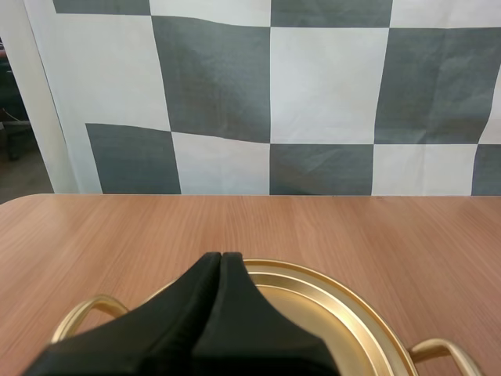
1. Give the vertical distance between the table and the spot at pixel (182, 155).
0.041 metres
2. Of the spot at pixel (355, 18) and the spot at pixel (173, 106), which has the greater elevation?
the spot at pixel (355, 18)
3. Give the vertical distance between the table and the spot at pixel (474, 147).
0.069 metres
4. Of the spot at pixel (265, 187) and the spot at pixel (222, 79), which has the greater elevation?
the spot at pixel (222, 79)
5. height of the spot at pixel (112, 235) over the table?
0.000 metres
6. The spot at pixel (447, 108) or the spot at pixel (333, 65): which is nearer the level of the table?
the spot at pixel (447, 108)
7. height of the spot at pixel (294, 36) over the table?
0.218 metres
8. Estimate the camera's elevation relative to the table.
0.235 metres
